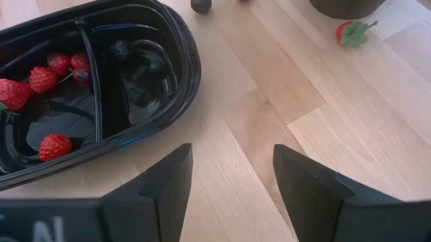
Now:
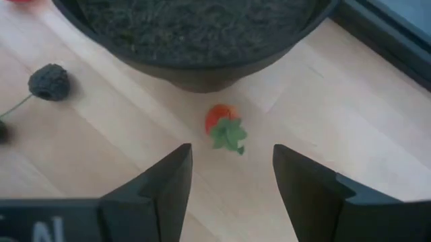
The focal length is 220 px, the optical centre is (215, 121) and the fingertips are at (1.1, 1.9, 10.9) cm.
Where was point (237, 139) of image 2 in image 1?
[359, 42]
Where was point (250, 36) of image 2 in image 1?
out of view
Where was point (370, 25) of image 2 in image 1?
out of view
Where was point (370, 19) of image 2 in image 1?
out of view
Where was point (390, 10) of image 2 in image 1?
out of view
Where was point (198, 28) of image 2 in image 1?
out of view
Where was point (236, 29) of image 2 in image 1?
out of view
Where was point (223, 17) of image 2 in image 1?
out of view
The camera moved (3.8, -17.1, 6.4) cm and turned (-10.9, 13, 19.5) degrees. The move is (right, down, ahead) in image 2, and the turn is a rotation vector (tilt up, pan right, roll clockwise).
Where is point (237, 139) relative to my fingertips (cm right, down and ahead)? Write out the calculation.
Match in image 1: (359, 42)
Lens distortion: small
Corrected for the turn = (359, 42) rotated by (10.9, -13, -19.5) degrees = (268, -35)
Shift in y = -35 - 139 = -174 px
Pixels from centre = -35 - 121 = -156 px
Depth = (focal length * move down - pixels from centre * move ahead) / shift = (220 * (-17.1) - (-156) * 6.4) / (-174) = (-3762 - (-998.4)) / (-174) = -2763.6 / (-174) = 15.9 cm
Right of the camera = (x - centre x) * depth / focal length = (237 - 215) * 15.9 / 220 = 1.6 cm
Down from the camera = (y - centre y) * depth / focal length = (139 - 121) * 15.9 / 220 = 1.3 cm
From the fingertips = (right, down, depth) - fingertips = (1.6, 1.3, 15.9) - (1.1, 1.9, 10.9) = (0.5, -0.6, 5.0) cm
Is that point where the fingertips would close? no
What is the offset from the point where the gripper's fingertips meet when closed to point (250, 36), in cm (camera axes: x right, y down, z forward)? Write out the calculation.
Match in image 1: out of view, so can't triangulate
Depth by eye ≈ 9.0 cm
Right of the camera = (x - centre x) * depth / focal length = (250 - 215) * 9.0 / 220 = 1.4 cm
Down from the camera = (y - centre y) * depth / focal length = (36 - 121) * 9.0 / 220 = -3.5 cm
From the fingertips = (right, down, depth) - fingertips = (1.4, -3.5, 9.0) - (1.1, 1.9, 10.9) = (0.3, -5.4, -1.9) cm
Is that point where the fingertips would close? no
